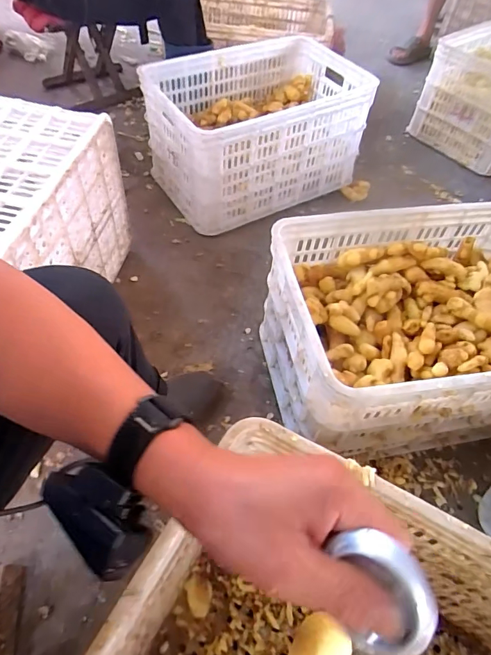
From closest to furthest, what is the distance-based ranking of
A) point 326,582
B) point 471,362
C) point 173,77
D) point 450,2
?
point 326,582 → point 471,362 → point 173,77 → point 450,2

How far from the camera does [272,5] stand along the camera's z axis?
1474 mm

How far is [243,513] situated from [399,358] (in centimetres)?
56.0

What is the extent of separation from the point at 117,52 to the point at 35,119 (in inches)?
43.66

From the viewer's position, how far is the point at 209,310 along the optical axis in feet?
3.193

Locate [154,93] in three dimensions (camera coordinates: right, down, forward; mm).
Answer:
(-214, -552, 1011)

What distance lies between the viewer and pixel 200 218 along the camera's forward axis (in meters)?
1.096

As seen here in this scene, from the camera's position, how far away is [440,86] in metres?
1.388

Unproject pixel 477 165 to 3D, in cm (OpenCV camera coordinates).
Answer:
(75.4, -52.5, 138.9)

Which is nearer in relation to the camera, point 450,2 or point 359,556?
point 359,556

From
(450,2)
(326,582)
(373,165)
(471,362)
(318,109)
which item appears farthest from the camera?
(450,2)

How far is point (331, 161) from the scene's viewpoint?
1.189 metres

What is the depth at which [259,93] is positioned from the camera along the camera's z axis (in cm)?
127.5

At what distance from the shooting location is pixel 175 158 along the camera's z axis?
1082 mm

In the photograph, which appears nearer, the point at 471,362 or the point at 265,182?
the point at 471,362

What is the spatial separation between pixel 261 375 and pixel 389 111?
4.964 feet

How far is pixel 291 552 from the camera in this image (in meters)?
0.209

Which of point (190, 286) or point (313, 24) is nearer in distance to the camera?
point (190, 286)

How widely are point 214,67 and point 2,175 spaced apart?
0.730 metres

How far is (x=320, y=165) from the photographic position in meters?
1.175

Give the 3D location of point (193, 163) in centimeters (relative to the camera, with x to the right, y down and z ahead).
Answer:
(-12.1, -37.8, 98.9)

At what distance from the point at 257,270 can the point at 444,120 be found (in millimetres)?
887

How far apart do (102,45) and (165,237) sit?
2.745 feet
